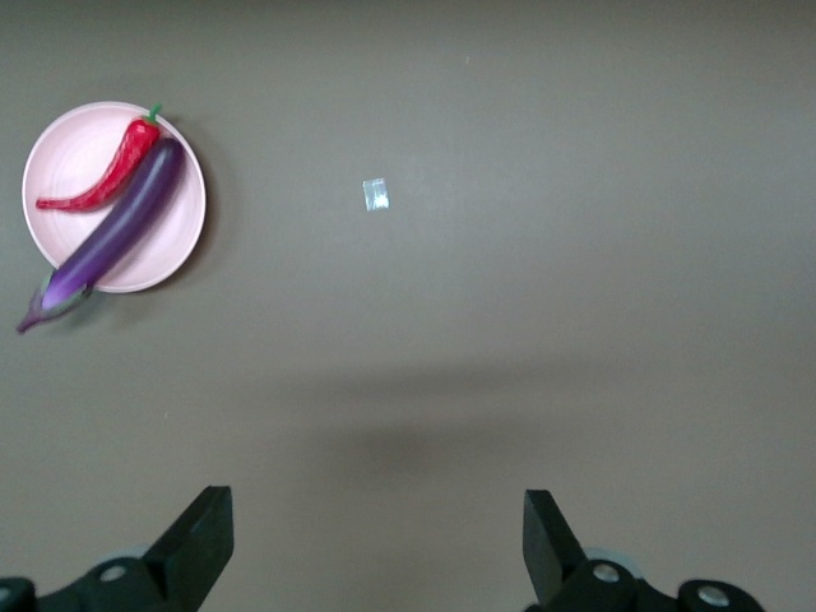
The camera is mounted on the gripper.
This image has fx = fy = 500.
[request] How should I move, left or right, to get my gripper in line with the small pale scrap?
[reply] left
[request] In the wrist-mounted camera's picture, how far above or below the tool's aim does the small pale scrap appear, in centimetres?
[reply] up: 16.1 centimetres
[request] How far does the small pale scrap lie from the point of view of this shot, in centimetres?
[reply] 54.0 centimetres
